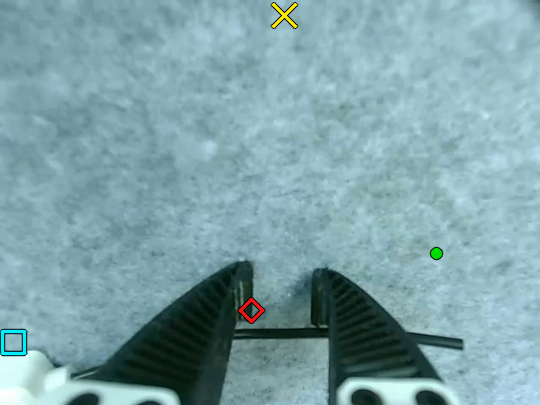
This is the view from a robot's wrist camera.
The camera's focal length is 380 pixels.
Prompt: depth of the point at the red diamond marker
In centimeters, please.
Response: 11 centimeters

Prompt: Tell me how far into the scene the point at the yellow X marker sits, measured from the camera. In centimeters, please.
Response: 8 centimeters

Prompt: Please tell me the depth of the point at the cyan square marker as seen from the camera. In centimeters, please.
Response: 13 centimeters

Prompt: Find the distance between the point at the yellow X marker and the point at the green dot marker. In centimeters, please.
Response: 8 centimeters

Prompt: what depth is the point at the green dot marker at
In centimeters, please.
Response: 12 centimeters

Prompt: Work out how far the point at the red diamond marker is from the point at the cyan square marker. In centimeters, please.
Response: 9 centimeters

